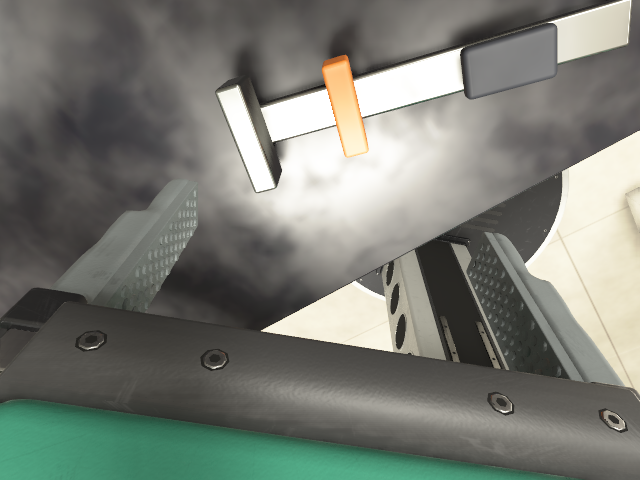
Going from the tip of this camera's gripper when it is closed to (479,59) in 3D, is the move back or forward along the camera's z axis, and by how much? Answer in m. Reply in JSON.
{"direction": "forward", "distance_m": 0.042}

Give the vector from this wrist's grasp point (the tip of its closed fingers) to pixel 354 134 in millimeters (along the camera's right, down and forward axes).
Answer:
(11, -52, 60)

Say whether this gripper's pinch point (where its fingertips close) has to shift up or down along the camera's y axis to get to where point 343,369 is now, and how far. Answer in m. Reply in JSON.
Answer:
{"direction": "down", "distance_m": 0.028}

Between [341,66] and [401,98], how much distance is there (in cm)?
4.6

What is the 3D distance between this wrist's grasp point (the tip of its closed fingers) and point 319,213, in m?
0.120

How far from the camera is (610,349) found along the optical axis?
1511mm

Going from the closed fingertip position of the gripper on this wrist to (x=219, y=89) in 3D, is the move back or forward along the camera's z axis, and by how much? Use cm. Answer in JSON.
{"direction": "forward", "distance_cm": 4.6}

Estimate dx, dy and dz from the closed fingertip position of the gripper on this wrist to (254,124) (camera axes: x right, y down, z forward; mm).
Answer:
(-42, -56, 55)

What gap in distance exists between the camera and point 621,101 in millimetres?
238

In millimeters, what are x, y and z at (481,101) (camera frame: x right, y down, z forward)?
(94, -81, 242)

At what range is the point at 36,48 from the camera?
0.237 meters

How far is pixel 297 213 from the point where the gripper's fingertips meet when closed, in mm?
123

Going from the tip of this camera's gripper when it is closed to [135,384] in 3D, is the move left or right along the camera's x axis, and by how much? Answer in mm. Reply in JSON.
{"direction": "left", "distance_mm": 36}

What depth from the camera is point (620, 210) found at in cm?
122.7

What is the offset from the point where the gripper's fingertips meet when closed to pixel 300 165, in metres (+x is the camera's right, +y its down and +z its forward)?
(-0.020, -0.043, 0.102)

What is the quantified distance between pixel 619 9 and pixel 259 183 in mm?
205

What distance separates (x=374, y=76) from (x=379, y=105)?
0.016 meters

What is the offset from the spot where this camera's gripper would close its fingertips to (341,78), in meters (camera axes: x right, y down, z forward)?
(0.004, -0.077, 0.045)

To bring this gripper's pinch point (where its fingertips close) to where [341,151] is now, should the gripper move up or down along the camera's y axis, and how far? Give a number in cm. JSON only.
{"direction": "up", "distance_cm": 5.1}

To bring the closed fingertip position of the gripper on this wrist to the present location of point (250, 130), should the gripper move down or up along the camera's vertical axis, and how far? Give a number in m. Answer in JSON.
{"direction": "up", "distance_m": 0.053}
